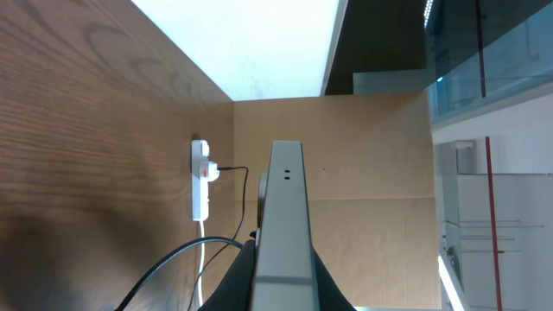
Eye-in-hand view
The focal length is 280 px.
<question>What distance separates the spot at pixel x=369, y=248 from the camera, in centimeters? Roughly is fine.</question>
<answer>About 105 centimeters.</answer>
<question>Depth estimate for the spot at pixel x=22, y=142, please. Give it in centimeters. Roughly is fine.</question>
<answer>About 28 centimeters.</answer>
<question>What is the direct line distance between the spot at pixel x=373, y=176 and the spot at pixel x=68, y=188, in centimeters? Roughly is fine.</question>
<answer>It comes to 95 centimeters.</answer>
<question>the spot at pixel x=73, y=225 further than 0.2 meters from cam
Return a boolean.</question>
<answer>True</answer>
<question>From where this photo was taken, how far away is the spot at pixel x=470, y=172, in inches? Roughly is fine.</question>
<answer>About 112 inches from the camera.</answer>
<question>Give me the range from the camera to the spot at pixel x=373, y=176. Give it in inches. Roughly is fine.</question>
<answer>I'd say 42 inches.</answer>
